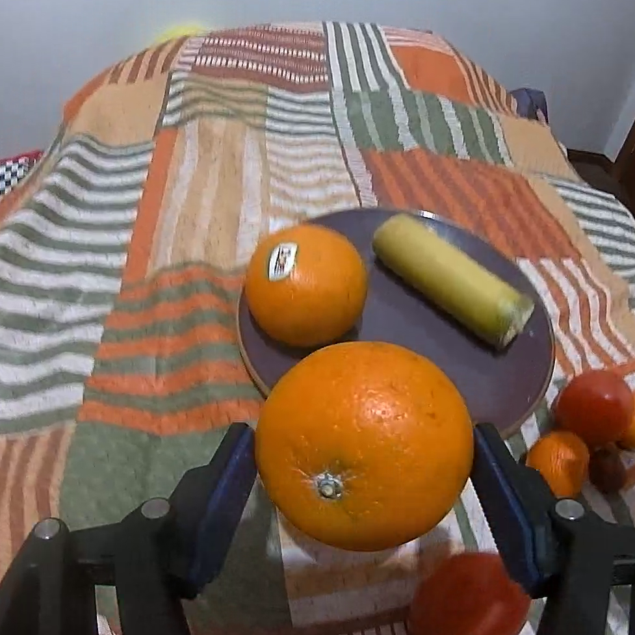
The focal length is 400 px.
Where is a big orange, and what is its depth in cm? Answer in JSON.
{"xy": [364, 431], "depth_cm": 9.2}
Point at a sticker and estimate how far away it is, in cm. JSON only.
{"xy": [282, 258], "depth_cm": 19.2}
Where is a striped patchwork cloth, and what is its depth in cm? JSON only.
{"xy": [65, 366], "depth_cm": 18.7}
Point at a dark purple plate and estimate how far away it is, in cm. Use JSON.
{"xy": [502, 387], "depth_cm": 21.5}
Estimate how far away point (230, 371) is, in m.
0.200
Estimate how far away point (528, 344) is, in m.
0.234
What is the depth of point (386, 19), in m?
1.031
